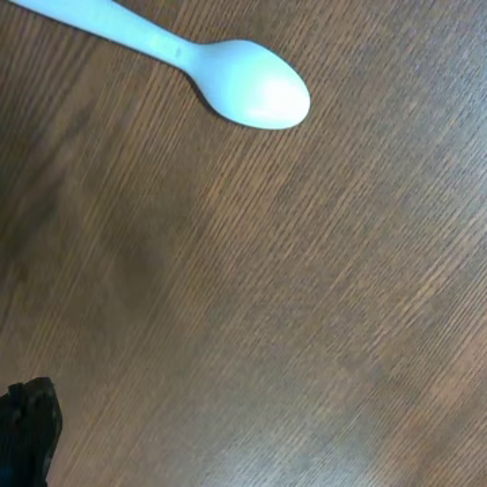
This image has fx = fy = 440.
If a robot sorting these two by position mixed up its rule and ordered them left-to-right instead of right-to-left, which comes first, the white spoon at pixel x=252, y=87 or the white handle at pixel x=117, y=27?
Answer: the white handle
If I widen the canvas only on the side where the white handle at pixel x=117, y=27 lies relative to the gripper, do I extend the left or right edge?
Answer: left
